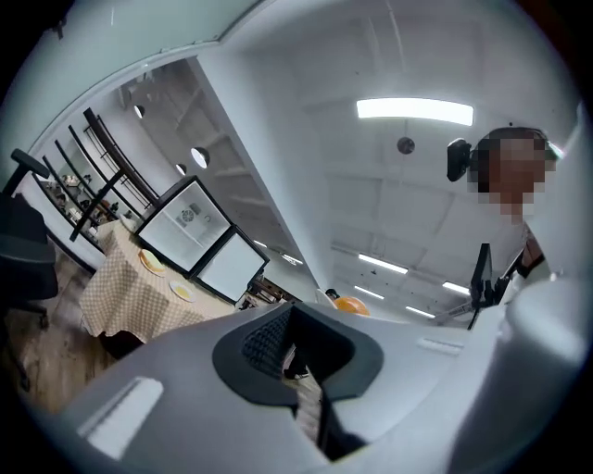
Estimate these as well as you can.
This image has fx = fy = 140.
Who is nearer to the camera, the spot at pixel (398, 206) or the spot at pixel (352, 144)?
the spot at pixel (352, 144)

Along the viewing direction, how far away is the spot at pixel (285, 200)?
247 cm

I want to know how far the spot at pixel (345, 259) is from the camera.
510 cm

How far away from the viewer does the spot at pixel (401, 200) sit?
247 cm

please estimate depth for the spot at pixel (302, 144)
237 cm

What's the depth to the spot at pixel (329, 266)?
543 cm

How far is it from the spot at pixel (345, 259) over to the spot at pixel (285, 200)?
368 cm

